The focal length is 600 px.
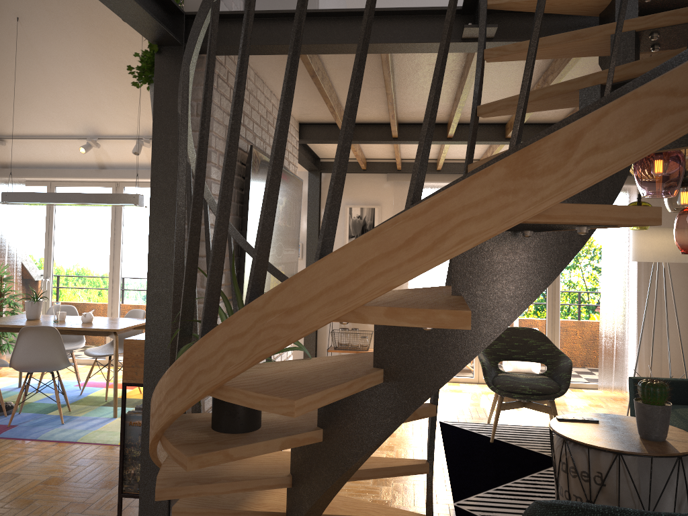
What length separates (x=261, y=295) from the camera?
5.03 feet

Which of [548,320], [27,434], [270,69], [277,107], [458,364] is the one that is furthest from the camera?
[548,320]

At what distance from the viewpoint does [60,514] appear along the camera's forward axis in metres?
3.22

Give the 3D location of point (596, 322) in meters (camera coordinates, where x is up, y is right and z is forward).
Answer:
(-1.00, 2.82, 6.65)

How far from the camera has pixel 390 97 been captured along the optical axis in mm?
3537

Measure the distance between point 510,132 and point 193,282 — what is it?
3.26m

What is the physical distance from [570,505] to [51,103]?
21.5ft

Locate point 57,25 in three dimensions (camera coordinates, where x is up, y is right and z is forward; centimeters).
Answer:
(199, -274, 570)

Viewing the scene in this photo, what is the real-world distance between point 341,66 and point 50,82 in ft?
13.9

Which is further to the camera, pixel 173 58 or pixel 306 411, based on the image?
pixel 173 58

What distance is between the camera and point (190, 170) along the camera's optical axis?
232cm

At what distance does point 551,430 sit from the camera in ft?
9.69

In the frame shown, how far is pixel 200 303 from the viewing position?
271 cm

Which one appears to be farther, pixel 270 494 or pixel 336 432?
pixel 270 494

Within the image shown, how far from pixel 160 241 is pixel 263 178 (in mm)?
854

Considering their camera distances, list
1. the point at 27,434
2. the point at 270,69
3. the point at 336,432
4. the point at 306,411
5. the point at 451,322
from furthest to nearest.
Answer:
the point at 27,434 > the point at 270,69 > the point at 336,432 > the point at 306,411 > the point at 451,322

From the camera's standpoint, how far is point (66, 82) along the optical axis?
619cm

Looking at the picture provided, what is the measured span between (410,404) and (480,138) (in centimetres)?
337

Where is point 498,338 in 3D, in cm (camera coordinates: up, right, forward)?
(-94, 137, 526)

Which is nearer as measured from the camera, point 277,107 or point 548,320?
point 277,107

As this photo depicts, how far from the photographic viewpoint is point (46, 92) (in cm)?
632

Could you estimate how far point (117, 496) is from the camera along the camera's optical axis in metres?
3.46

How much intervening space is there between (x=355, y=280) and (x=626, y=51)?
4.39 ft
